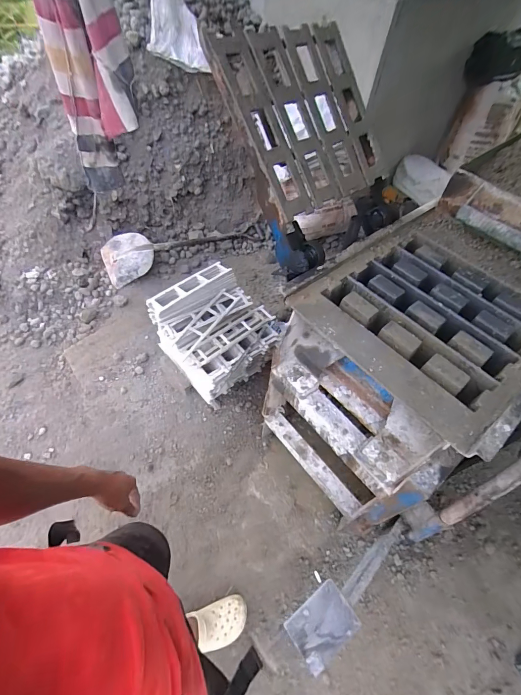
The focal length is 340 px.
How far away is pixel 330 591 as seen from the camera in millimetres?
812

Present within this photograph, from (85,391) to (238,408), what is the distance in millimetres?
692

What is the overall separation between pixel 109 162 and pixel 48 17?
22.9 cm

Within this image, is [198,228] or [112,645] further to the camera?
[198,228]

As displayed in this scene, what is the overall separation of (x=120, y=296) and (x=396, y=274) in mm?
1468

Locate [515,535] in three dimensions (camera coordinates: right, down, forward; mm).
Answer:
(928, 684, 1231)

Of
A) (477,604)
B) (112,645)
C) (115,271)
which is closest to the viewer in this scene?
(112,645)

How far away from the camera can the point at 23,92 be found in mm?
2004

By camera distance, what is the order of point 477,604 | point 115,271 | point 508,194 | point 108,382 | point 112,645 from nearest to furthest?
point 112,645 < point 508,194 < point 477,604 < point 108,382 < point 115,271

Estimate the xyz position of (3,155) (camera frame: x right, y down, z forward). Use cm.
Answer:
(-152.8, -114.4, 201.6)

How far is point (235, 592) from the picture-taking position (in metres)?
1.082

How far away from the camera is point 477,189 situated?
0.903m

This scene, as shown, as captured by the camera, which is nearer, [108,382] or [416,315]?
[416,315]

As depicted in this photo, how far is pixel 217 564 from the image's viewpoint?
1.128 metres

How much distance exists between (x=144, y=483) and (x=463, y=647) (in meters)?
1.162

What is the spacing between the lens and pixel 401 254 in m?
0.918

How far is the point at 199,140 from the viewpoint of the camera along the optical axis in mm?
1974

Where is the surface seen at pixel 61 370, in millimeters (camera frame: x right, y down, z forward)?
(-922, 107, 1572)

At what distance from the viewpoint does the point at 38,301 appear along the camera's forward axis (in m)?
1.793

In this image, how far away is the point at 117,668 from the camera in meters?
0.261

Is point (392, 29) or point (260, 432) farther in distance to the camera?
point (392, 29)

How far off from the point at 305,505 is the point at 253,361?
582 millimetres

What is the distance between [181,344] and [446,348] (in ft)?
3.057
